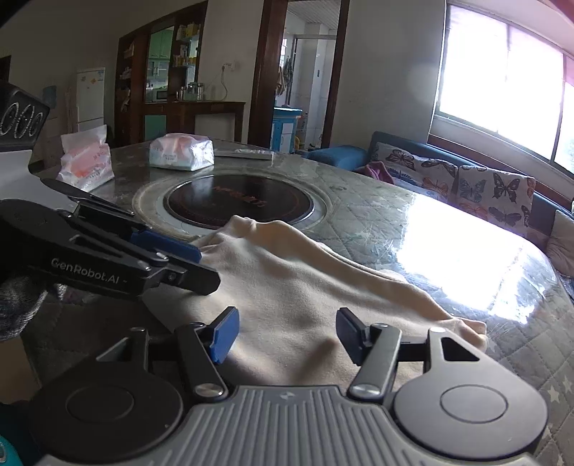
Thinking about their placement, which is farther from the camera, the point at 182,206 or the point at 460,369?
the point at 182,206

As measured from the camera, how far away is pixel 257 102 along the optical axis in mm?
2186

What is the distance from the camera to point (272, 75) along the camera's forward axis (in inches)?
83.41

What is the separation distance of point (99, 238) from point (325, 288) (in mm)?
161

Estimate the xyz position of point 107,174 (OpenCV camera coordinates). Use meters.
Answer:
(-0.337, -0.137, 0.403)

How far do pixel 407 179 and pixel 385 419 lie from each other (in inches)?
69.29

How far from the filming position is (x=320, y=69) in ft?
11.28

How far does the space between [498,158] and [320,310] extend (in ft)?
8.67

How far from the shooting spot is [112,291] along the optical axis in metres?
0.11

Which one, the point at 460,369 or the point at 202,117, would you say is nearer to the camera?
the point at 460,369

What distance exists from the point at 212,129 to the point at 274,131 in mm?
781

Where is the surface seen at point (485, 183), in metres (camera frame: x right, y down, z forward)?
(1.294, -0.427, 1.377)

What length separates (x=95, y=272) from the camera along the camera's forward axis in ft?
0.32

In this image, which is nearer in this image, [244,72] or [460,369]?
[460,369]

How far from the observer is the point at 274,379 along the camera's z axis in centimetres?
13.6

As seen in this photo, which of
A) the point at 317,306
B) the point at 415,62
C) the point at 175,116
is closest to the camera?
the point at 317,306

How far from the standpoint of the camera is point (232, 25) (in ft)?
6.09

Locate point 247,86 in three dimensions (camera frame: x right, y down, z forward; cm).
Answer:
(-37.8, -147.8, 211.7)

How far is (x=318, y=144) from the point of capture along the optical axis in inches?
161.16

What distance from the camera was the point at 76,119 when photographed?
7.498 ft

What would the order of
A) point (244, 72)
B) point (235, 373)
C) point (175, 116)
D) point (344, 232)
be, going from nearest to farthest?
point (235, 373), point (344, 232), point (175, 116), point (244, 72)

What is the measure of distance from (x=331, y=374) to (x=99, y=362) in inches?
4.73

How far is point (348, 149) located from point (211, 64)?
1735 mm
